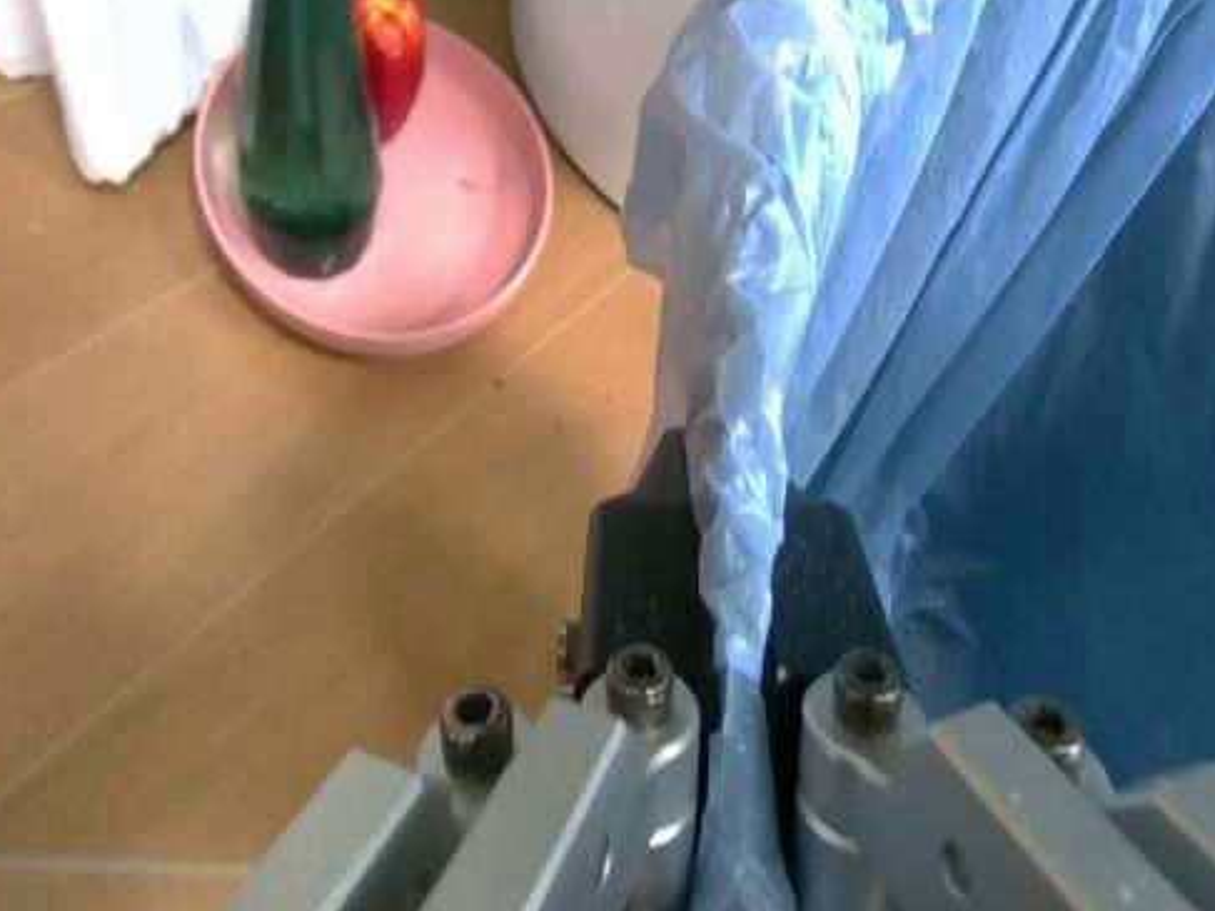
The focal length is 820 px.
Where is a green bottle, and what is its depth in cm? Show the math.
Location: (310, 151)
Endpoints: (246, 78), (361, 73)
Size in the image = √((361 − 246)² + (78 − 73)²) = 115 px
Actual size ≈ 5.8 cm
Depth = focal length × actual size ÷ size in the image = 820 × 5.8 ÷ 115 = 41.4 cm
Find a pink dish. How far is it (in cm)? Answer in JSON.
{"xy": [442, 263], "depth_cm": 51.9}
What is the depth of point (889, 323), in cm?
19.1
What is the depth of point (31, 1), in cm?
44.8
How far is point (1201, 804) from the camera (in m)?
0.075
